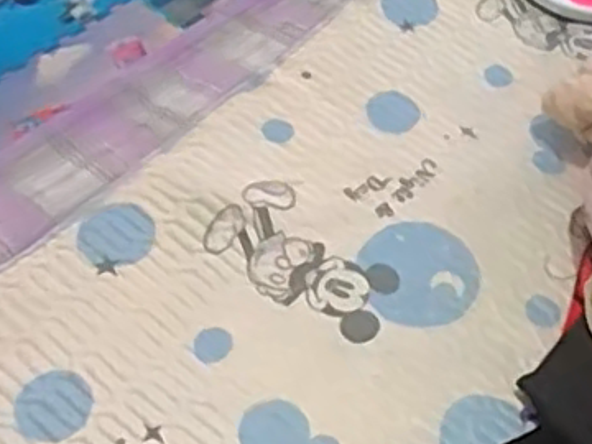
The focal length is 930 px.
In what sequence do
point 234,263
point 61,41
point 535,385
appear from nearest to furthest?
point 535,385
point 234,263
point 61,41

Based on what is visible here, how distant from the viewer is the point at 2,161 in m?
1.212

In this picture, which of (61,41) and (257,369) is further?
(61,41)

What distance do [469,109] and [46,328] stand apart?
60.6 cm

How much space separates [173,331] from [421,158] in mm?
391

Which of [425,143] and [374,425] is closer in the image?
[374,425]

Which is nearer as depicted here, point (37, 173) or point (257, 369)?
point (257, 369)

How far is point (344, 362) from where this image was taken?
1.065 meters

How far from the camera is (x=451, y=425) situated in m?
1.016

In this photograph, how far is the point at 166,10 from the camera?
1964mm

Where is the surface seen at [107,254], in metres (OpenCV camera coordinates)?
(-0.218, 0.037, 1.126)

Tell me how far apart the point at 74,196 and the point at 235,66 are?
0.285 meters

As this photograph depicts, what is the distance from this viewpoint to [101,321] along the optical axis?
42.67 inches

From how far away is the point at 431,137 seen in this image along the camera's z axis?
1235mm

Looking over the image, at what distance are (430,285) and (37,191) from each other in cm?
49.3

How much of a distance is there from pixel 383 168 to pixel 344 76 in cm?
17.2

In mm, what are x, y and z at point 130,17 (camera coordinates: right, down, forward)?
(-338, -422, 1941)

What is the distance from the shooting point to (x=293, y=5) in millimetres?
1371

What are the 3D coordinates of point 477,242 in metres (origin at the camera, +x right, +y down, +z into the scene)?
(0.226, 0.026, 1.148)

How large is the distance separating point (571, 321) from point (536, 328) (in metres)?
0.040

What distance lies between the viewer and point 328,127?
1259mm

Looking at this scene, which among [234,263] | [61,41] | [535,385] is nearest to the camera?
[535,385]

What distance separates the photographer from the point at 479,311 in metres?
1.089
